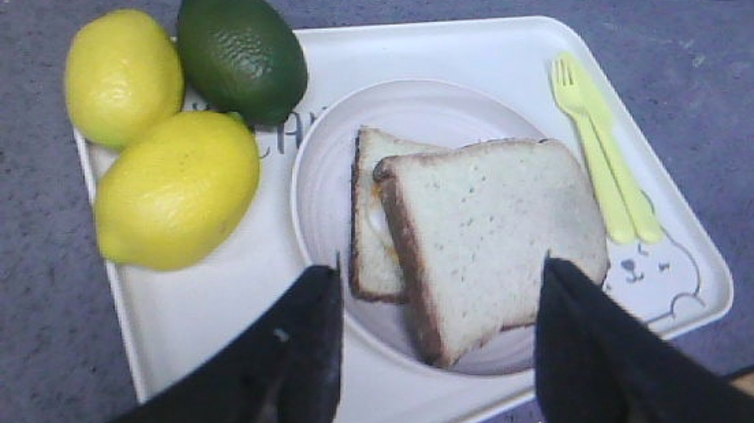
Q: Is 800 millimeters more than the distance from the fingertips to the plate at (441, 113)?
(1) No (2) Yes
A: (2)
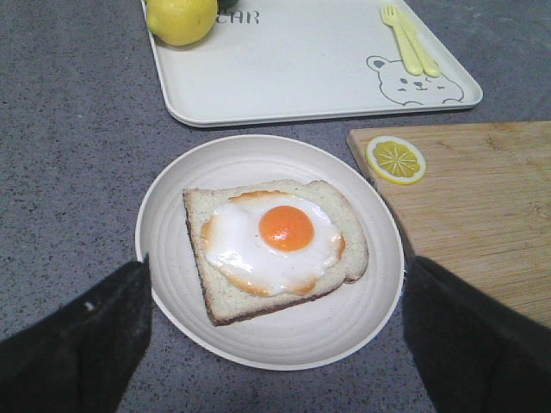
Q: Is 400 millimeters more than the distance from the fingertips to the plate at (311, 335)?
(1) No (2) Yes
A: (2)
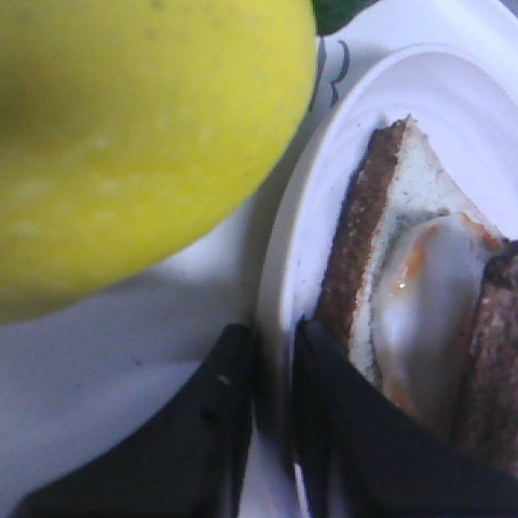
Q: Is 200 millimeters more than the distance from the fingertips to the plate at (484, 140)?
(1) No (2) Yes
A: (2)
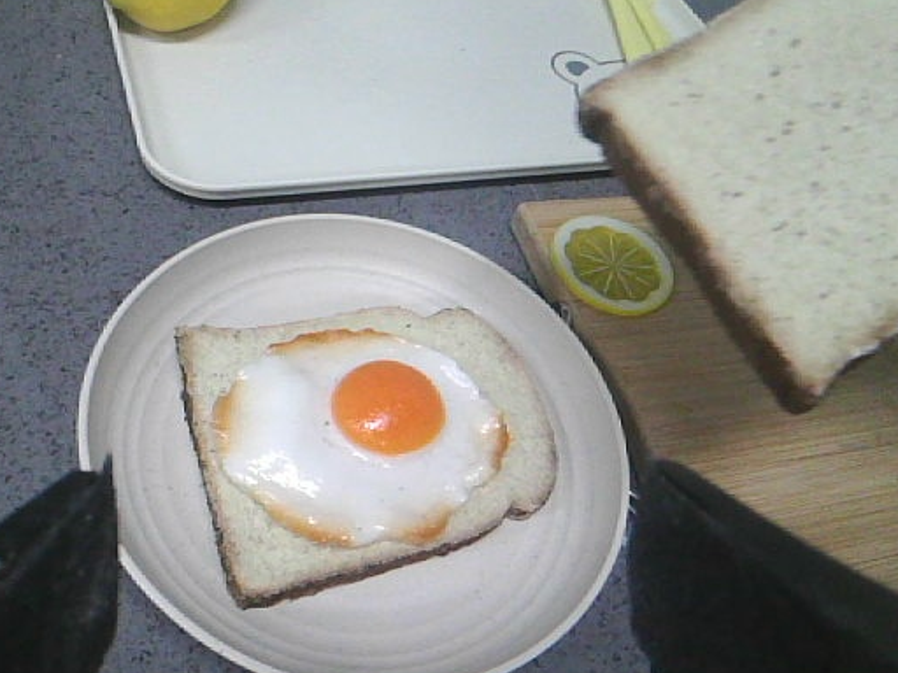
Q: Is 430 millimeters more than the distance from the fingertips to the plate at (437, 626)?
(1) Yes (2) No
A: (1)
